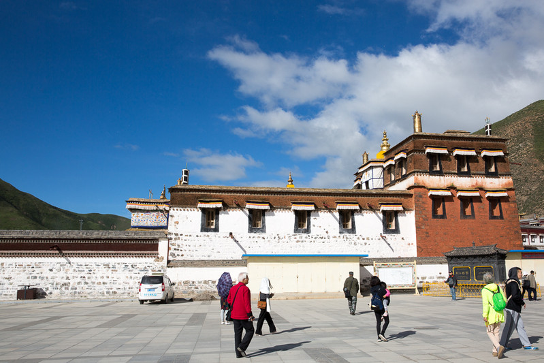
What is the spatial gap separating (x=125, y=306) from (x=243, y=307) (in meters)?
13.6

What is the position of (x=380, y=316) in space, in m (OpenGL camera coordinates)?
(2.69, -3.33, -9.73)

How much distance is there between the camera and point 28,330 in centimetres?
1171

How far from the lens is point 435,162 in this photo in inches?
1166

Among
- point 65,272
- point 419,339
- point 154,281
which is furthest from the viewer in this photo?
point 65,272

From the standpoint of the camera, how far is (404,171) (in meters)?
30.7

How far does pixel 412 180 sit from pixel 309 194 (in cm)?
779

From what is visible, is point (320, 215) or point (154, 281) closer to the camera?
point (154, 281)

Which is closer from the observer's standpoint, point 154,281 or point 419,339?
point 419,339

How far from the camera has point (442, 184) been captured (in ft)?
95.9

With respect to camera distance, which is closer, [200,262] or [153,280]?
[153,280]

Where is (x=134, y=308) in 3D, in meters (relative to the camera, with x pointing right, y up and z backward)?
(-6.36, -5.89, -18.22)

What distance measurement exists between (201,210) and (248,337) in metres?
19.4

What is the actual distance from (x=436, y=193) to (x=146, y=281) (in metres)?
20.5

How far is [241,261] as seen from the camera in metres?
25.4

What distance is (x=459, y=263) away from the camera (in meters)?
24.8

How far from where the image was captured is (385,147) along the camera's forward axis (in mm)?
39062

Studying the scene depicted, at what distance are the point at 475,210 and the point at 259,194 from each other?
16.0m

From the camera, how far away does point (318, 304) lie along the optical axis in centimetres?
1992

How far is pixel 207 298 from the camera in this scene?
24.1 metres

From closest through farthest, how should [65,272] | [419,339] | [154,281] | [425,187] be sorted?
[419,339]
[154,281]
[65,272]
[425,187]

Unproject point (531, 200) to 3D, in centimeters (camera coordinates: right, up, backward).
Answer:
(4922, -362, -7475)

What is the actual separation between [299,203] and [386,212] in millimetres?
6574
